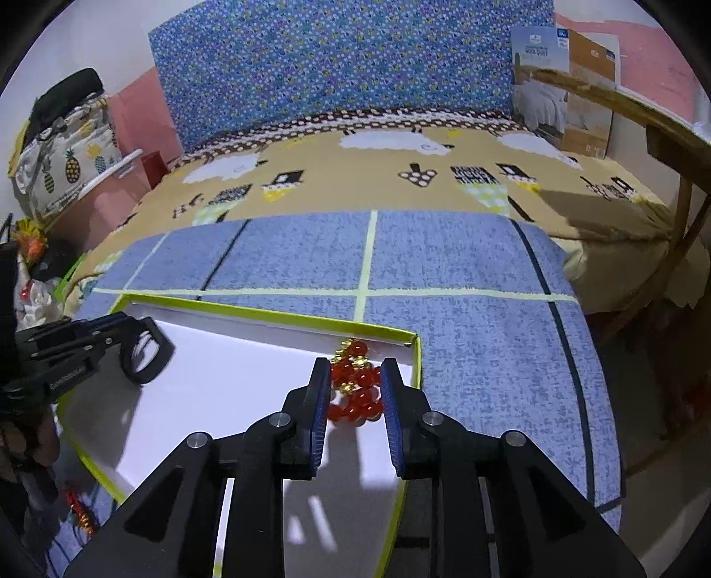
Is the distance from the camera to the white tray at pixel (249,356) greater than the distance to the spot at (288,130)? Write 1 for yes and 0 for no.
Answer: 0
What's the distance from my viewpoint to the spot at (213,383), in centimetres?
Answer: 16.9 cm
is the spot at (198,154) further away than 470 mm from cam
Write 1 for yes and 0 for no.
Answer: 1
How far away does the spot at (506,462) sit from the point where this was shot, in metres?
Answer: 0.055 m
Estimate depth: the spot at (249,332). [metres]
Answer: 0.185 m
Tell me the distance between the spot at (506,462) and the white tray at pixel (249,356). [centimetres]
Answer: 17.1 cm
